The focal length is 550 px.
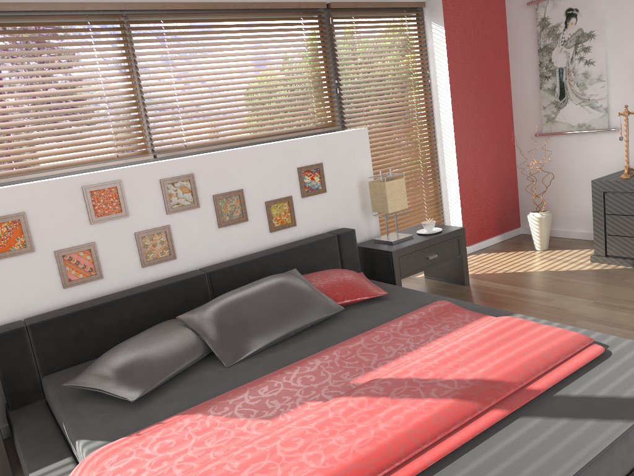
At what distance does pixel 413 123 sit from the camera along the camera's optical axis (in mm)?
4511

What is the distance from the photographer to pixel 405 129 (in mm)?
4460

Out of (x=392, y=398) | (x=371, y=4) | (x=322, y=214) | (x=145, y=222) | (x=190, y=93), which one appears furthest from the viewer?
(x=371, y=4)

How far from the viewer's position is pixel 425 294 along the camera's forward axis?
296 cm

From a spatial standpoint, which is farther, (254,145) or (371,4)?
(371,4)

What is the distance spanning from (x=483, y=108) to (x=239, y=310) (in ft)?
10.3

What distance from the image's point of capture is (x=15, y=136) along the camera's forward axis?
2.88 m

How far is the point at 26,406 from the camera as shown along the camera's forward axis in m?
2.59

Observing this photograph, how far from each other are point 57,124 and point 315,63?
179 cm

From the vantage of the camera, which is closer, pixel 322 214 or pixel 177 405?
pixel 177 405

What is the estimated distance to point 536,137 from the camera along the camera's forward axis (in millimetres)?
4810

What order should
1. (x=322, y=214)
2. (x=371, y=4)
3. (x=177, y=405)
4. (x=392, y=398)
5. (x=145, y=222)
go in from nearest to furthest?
(x=392, y=398) → (x=177, y=405) → (x=145, y=222) → (x=322, y=214) → (x=371, y=4)

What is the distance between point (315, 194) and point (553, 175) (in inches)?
84.4

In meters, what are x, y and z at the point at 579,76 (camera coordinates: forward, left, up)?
(4.36, -2.09, 1.28)

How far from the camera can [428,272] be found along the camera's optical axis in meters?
4.22

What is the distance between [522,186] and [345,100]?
1971 mm

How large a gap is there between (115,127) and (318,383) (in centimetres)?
198

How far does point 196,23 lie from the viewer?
11.3 ft

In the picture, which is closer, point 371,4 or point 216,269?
point 216,269

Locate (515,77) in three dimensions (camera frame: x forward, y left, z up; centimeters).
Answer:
(483, -175, 141)

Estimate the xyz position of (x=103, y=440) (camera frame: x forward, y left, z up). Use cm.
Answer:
(194, 75, -72)

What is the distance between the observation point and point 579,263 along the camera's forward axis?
406 centimetres

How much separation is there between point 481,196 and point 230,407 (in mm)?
3457
